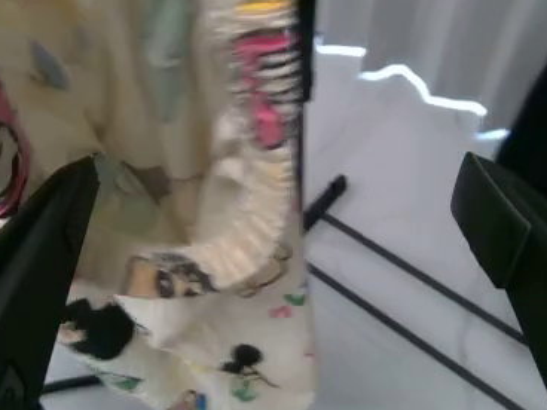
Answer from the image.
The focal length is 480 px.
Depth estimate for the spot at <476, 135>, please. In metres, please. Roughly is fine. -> 1.4 m
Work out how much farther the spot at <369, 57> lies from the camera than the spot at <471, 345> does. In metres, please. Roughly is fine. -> 0.4 m
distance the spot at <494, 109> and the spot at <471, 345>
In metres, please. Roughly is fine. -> 0.6 m
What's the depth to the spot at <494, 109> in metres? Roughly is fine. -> 1.3 m
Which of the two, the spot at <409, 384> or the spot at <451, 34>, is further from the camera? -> The spot at <451, 34>
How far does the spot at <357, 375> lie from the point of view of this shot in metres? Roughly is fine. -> 1.0 m
